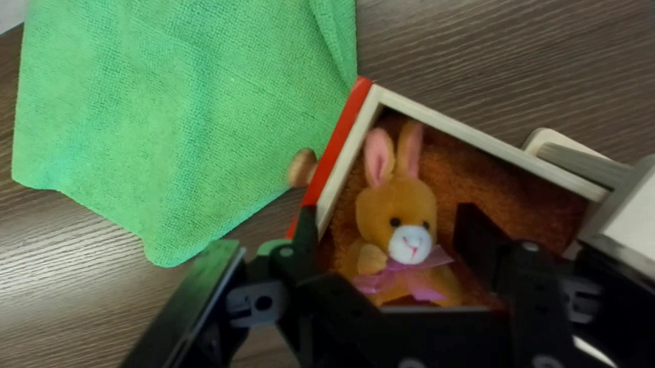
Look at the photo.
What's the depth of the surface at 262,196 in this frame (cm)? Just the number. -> 25.2
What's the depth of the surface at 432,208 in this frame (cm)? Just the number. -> 17.2
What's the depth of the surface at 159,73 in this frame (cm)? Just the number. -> 24.8
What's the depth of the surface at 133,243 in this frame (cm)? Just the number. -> 29.1
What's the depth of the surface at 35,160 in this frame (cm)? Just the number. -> 27.4
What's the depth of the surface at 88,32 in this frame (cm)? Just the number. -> 24.8
